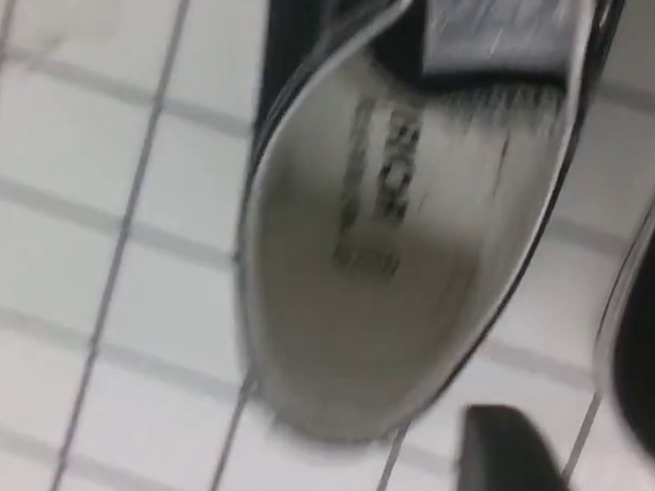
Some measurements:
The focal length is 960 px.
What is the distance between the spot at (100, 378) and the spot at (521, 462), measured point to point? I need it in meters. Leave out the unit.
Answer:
0.209
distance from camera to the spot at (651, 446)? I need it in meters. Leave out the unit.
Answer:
0.232
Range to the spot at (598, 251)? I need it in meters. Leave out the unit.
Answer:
0.269
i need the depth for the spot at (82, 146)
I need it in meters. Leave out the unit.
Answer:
0.276
